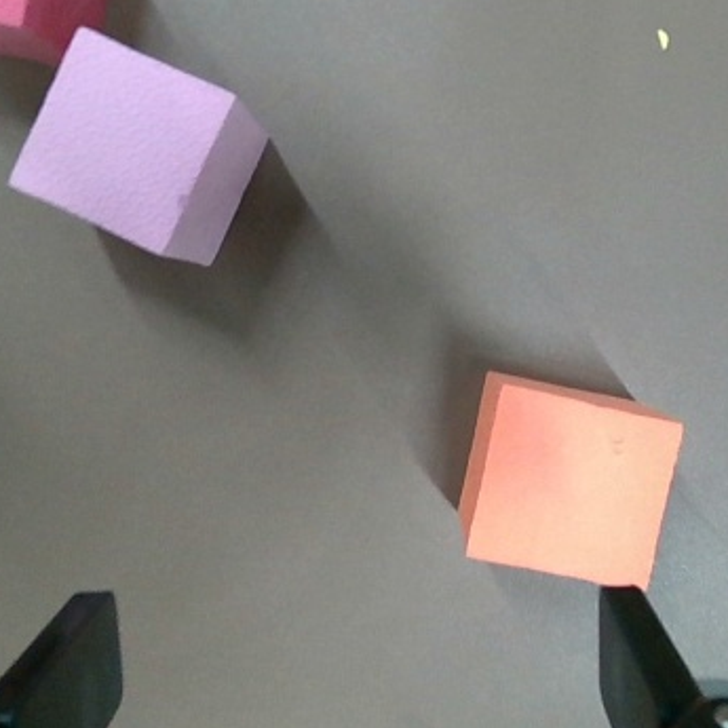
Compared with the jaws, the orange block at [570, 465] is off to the right.
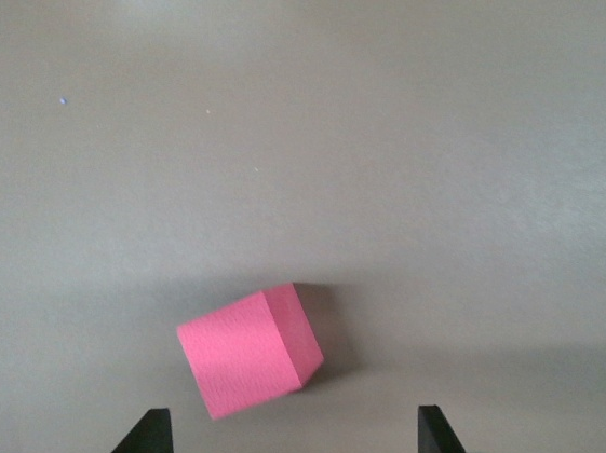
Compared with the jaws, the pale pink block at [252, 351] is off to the left.
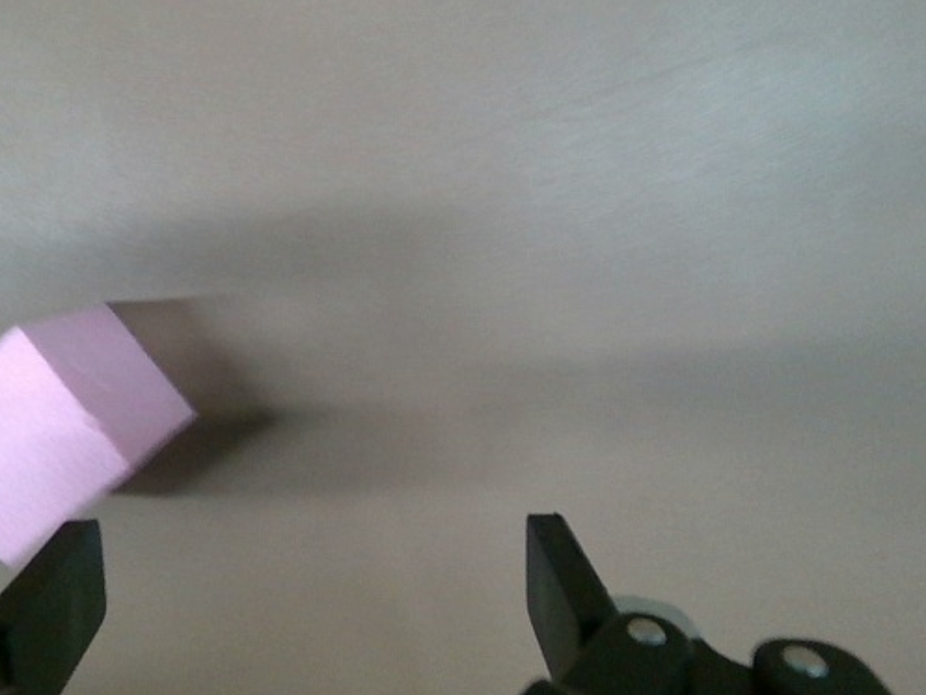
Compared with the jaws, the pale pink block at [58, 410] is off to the left.
